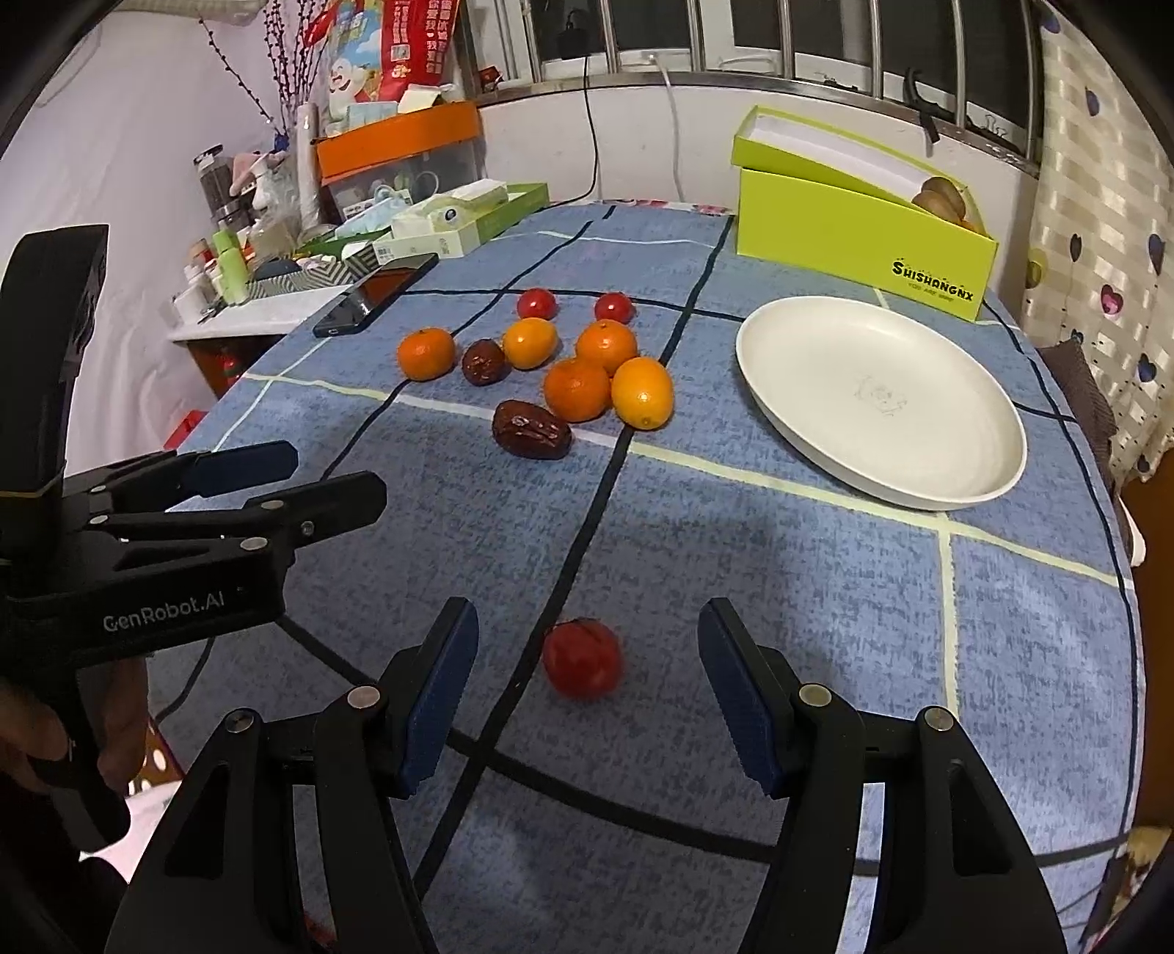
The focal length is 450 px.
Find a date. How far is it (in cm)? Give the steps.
Position in the image: (527, 428)
Edges: (492, 421), (571, 441)
Apparent size = sqrt((571 - 492)^2 + (441 - 421)^2) = 81 px
Physical size ≈ 4.1 cm
Depth = focal length * physical size / apparent size = 450 * 4.1 / 81 = 22.8 cm
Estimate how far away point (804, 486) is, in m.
0.196
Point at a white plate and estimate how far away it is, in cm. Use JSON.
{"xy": [882, 402], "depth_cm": 22.3}
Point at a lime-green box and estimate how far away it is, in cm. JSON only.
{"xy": [808, 213], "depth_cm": 32.7}
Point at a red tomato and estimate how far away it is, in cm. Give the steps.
Position in the image: (580, 650)
Edges: (545, 669), (620, 650)
Apparent size = sqrt((620 - 545)^2 + (669 - 650)^2) = 77 px
Physical size ≈ 2.6 cm
Depth = focal length * physical size / apparent size = 450 * 2.6 / 77 = 15.2 cm
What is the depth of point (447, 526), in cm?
20.4
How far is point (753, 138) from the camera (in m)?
0.368
